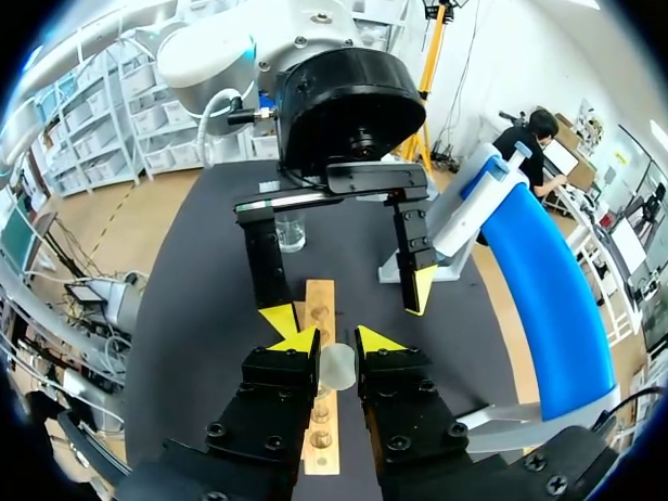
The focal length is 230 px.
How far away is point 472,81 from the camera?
1.573 m

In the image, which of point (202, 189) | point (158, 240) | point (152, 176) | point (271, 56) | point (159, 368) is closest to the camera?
point (271, 56)

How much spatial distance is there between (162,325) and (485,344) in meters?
0.574

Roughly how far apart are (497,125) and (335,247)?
84.49 inches

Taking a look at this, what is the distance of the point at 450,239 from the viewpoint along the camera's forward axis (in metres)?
0.217

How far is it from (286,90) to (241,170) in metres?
0.572

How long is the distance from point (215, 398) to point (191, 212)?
41.7cm

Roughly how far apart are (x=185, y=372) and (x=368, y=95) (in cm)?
39.8

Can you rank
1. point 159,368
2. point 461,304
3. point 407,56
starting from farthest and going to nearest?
point 407,56 > point 461,304 > point 159,368

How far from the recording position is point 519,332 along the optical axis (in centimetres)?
109.0

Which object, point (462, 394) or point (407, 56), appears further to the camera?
point (407, 56)

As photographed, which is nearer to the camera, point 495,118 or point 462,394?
point 462,394

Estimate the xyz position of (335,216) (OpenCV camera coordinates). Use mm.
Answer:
(3, -74, 490)

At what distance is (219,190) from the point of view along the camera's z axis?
1.721 ft

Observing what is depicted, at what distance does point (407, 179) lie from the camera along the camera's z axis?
14.6 centimetres

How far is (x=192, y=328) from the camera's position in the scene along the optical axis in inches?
12.25

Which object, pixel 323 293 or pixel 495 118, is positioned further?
pixel 495 118

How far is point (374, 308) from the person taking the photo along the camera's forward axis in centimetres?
36.5

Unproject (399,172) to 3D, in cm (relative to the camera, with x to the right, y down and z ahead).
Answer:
(4.4, -5.2, 14.4)

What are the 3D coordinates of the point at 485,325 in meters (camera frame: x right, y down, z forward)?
(0.282, 0.143, 0.344)

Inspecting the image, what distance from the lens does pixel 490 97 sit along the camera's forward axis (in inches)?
65.76

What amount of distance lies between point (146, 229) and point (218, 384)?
1792mm

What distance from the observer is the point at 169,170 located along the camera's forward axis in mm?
1732
